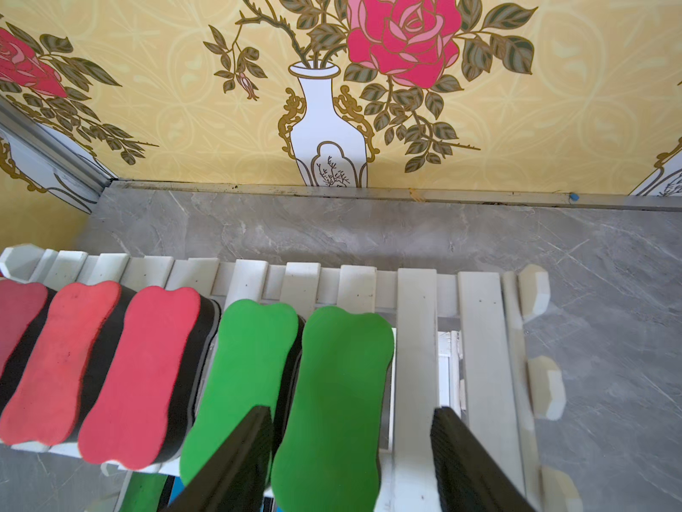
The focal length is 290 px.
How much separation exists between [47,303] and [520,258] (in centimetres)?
51.2

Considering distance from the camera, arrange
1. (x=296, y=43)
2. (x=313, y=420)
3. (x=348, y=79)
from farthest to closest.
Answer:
(x=348, y=79)
(x=296, y=43)
(x=313, y=420)

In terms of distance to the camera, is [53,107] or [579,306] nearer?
[579,306]

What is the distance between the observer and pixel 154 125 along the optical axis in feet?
1.59

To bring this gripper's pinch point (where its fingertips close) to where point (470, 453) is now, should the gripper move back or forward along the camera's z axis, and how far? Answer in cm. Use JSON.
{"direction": "back", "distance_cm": 2.3}

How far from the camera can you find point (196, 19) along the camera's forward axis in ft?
1.11

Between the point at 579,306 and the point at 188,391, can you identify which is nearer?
the point at 188,391

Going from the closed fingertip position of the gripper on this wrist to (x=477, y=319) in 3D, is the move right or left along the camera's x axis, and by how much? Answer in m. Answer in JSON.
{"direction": "right", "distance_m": 0.063}

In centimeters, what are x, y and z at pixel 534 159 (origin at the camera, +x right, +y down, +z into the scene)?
(29.6, -13.7, 43.5)

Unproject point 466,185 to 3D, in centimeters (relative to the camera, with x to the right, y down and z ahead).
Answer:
(22.2, -11.5, 50.6)

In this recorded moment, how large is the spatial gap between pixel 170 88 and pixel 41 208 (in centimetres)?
35.8

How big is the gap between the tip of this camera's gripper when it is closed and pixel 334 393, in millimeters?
20

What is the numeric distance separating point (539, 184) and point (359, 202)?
30.2 cm

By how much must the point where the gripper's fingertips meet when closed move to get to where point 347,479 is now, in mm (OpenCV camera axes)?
(0, 23, 7)

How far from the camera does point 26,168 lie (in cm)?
51.2

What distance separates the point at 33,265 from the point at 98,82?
0.38m

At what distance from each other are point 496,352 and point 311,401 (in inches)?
3.30

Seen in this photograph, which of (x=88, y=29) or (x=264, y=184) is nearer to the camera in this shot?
(x=88, y=29)

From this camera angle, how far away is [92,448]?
0.12 m

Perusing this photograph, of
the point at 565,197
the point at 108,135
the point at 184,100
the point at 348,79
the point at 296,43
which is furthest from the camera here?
the point at 108,135

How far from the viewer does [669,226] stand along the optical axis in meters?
0.42

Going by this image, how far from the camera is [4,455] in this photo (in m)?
0.42

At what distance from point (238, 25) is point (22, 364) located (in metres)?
0.36

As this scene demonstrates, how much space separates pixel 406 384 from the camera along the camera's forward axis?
0.424 ft

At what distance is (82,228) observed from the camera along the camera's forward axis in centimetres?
60.5

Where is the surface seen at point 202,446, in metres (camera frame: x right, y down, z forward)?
(-0.054, 0.070, 0.113)

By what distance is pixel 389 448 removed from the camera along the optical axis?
0.12m
